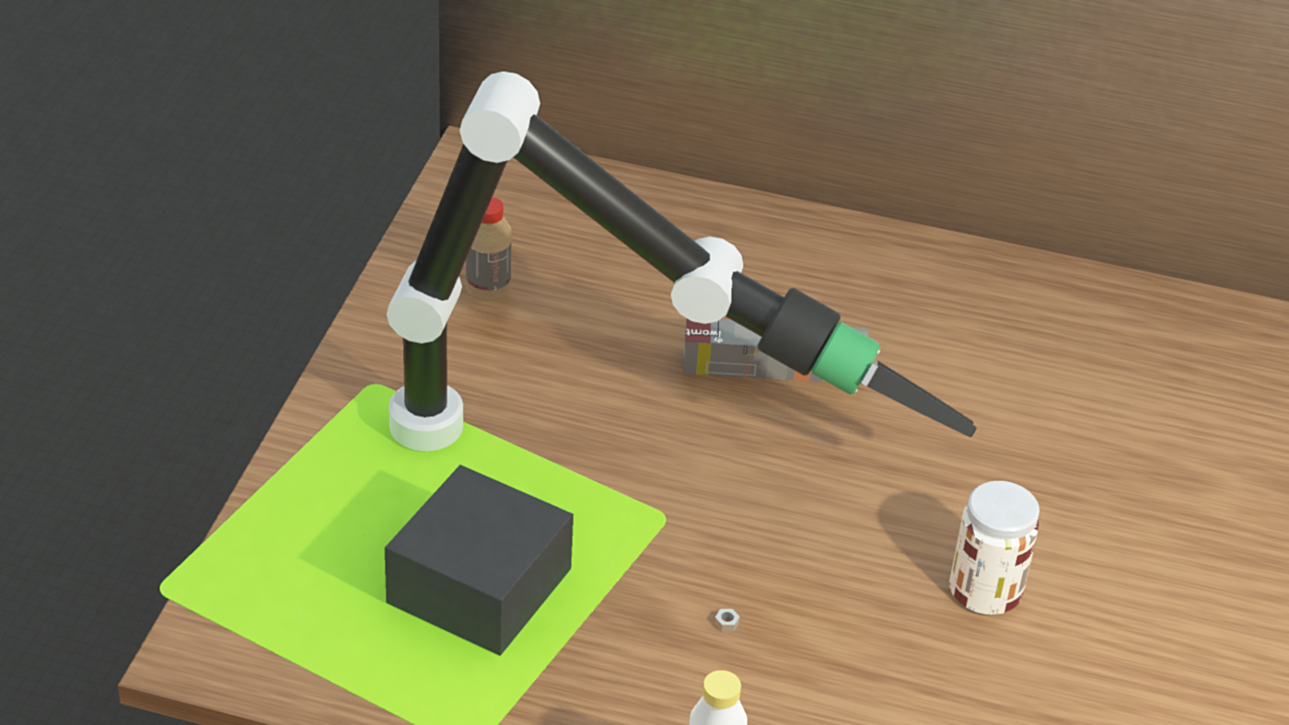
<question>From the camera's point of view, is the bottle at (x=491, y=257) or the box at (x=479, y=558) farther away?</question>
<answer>The bottle</answer>
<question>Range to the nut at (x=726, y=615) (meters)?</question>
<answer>2.16 meters</answer>
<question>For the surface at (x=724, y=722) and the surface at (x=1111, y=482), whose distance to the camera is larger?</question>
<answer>The surface at (x=1111, y=482)</answer>
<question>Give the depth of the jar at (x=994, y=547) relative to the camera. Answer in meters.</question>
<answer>2.12 meters</answer>
